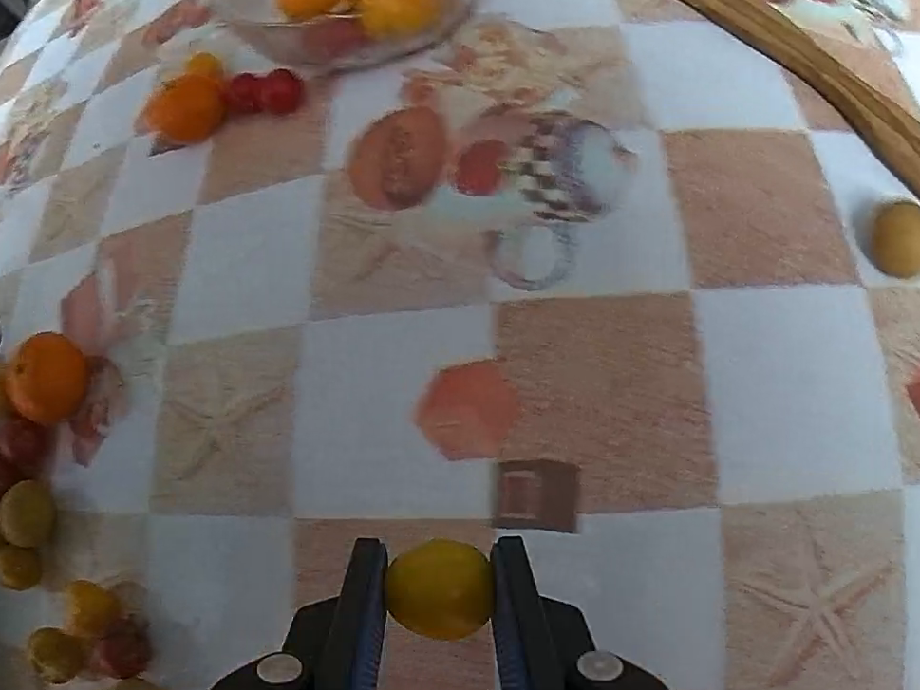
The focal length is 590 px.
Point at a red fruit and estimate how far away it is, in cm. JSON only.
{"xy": [283, 90], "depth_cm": 21.9}
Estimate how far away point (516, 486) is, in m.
0.165
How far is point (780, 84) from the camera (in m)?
0.175
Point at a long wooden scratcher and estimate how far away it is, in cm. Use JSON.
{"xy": [889, 141], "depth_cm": 14.8}
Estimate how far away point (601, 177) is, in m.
0.184
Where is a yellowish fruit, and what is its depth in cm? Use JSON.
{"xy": [19, 569], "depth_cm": 19.2}
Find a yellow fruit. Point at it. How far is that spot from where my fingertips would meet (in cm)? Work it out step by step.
Where the fingertips would meet: pixel (439, 571), depth ≈ 12.9 cm
Yellow fruit: pixel (441, 583), depth ≈ 10.5 cm
Ahead = object depth − fingertip depth = 10.5 − 12.9 = -2.4 cm
Right of the fingertips ≈ 0.0 cm
Down from the fingertips ≈ -0.4 cm
Straight-line distance = √(ahead² + right² + down²) = √((-2.4)² + 0.0² + (-0.4)²) = 2.4 cm
